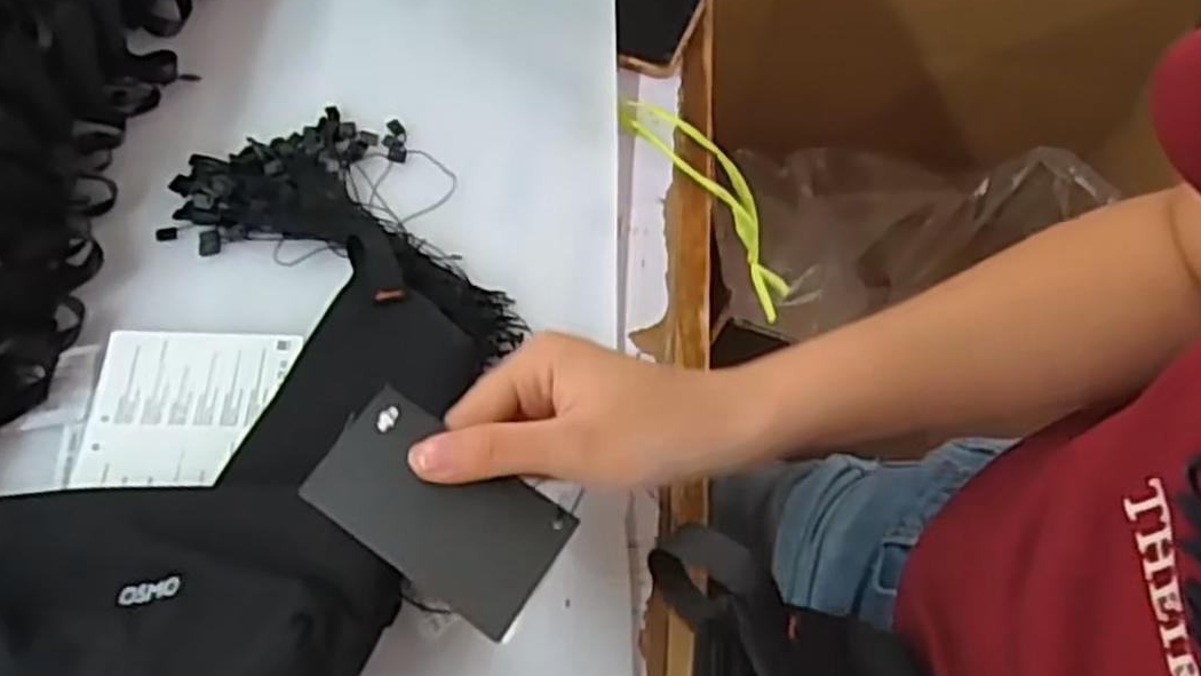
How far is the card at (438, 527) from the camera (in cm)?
32.3
